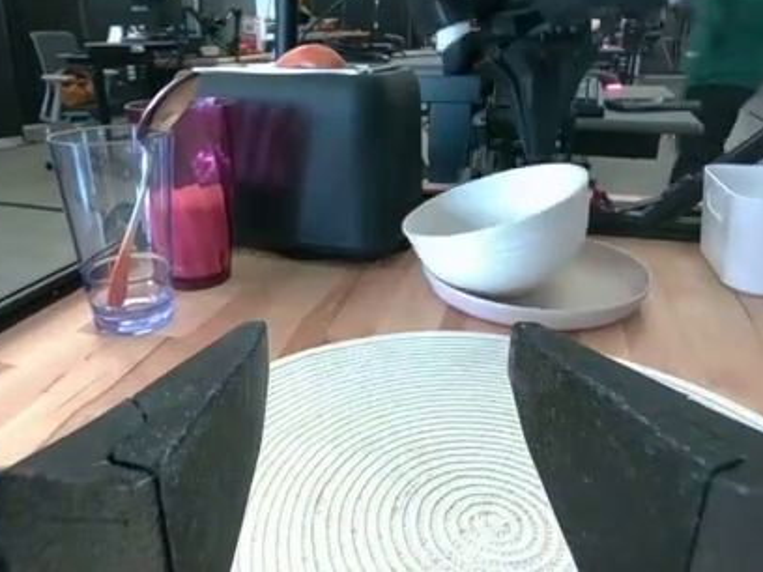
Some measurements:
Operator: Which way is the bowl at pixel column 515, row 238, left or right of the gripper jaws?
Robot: I'm going with right.
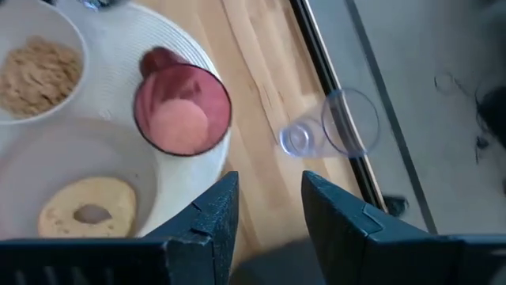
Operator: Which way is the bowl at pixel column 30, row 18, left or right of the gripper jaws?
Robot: I'm going with left.
